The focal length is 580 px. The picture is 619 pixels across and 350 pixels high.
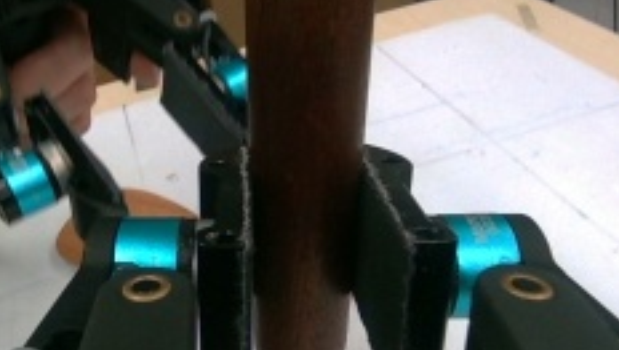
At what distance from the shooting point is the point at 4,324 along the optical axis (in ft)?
1.075

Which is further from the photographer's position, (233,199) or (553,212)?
(553,212)

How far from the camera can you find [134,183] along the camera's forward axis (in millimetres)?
430

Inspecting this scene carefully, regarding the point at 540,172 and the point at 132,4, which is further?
the point at 540,172

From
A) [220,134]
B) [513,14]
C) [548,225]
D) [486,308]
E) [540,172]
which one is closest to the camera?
[486,308]

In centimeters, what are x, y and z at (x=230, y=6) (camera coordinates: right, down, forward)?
(-25.0, -53.0, 180.3)

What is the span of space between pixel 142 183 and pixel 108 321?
0.383 meters

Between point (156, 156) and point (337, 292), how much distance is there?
0.387 metres

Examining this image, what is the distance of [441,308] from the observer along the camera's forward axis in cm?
7.9

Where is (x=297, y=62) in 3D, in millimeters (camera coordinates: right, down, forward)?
(-2, -15, 80)

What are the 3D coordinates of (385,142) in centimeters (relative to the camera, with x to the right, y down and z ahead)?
(5.5, -2.4, 44.4)

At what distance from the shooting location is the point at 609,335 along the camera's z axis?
65 mm

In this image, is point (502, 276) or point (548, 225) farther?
point (548, 225)

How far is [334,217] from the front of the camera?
0.091m

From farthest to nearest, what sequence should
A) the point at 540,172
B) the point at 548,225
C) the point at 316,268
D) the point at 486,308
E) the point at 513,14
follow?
the point at 513,14 → the point at 540,172 → the point at 548,225 → the point at 316,268 → the point at 486,308

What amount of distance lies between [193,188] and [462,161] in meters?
0.193

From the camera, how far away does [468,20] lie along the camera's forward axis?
607 millimetres

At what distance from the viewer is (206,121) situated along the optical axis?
6.43 inches

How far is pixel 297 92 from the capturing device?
0.269 ft

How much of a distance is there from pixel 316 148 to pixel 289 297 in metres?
0.025

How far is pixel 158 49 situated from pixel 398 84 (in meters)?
0.363

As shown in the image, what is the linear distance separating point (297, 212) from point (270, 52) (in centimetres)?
2.4

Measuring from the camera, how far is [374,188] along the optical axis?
3.50 inches
